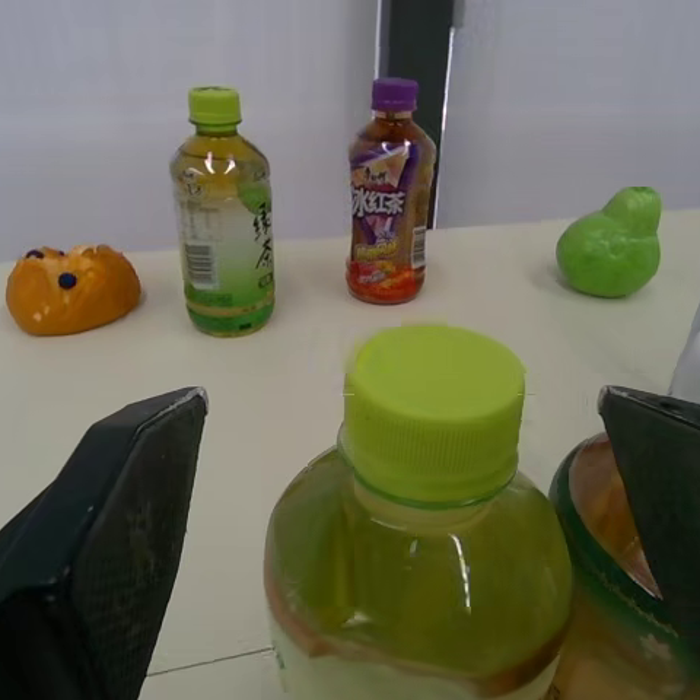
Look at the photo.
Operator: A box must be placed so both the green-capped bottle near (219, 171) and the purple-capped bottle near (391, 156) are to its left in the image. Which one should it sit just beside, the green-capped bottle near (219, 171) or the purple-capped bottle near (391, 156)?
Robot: the purple-capped bottle
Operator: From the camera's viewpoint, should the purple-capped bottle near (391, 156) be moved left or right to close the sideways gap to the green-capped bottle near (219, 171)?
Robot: left
